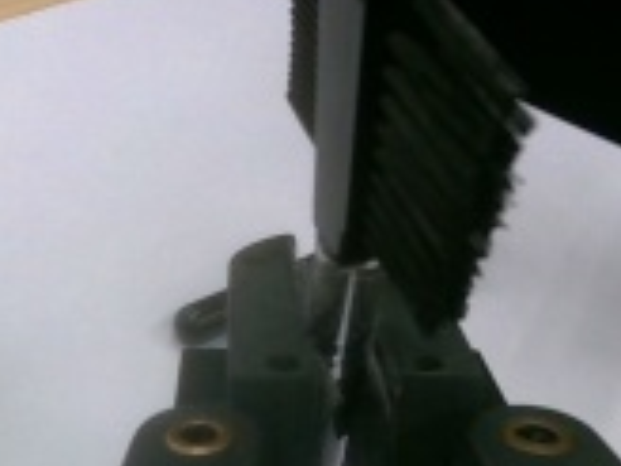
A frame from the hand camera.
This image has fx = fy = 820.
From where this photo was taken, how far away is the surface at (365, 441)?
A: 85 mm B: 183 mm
A

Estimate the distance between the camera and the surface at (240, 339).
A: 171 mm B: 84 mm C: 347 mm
B

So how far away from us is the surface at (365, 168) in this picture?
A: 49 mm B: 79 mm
B

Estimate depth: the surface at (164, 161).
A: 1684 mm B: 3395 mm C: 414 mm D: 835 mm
C

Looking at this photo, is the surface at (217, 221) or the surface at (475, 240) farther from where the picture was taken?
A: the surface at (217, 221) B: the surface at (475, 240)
A

